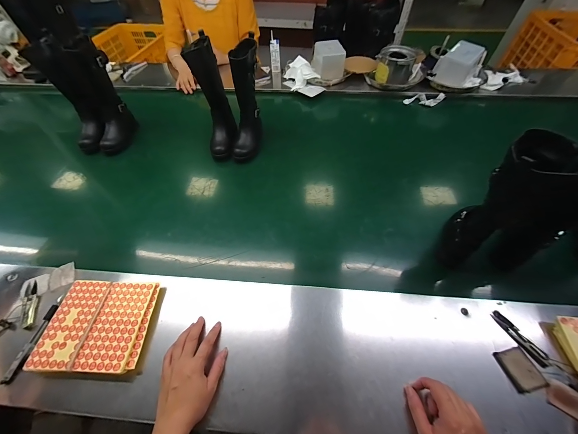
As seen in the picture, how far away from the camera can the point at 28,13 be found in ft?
3.01

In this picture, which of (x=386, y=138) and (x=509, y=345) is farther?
(x=386, y=138)

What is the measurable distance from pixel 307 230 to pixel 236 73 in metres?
0.46

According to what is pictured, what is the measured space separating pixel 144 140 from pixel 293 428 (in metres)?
0.99

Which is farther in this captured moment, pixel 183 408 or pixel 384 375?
pixel 384 375

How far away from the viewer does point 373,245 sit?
61.4 centimetres

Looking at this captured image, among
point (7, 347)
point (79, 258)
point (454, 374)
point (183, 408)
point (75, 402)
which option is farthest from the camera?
point (79, 258)

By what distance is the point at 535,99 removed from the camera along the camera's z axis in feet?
3.51

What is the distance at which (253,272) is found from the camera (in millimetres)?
561

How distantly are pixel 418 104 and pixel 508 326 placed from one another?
33.58 inches

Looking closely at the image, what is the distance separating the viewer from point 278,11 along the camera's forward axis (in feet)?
6.92

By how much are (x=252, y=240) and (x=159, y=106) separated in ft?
2.62

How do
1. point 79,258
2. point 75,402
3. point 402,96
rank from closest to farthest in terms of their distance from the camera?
point 75,402 < point 402,96 < point 79,258

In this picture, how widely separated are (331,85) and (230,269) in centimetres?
90.0

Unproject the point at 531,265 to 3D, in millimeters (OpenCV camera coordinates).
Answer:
(521, 105, 523)

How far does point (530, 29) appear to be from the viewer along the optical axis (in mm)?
1621

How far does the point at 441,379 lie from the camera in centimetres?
41.1

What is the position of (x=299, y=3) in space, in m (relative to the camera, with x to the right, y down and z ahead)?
(0.091, -1.801, 2.051)

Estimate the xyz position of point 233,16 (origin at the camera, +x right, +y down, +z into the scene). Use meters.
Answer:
(-0.259, -0.945, 1.145)

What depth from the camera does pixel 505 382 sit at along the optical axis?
0.42m

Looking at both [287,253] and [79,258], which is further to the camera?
[79,258]

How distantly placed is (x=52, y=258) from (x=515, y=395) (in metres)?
2.52

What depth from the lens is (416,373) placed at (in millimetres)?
416
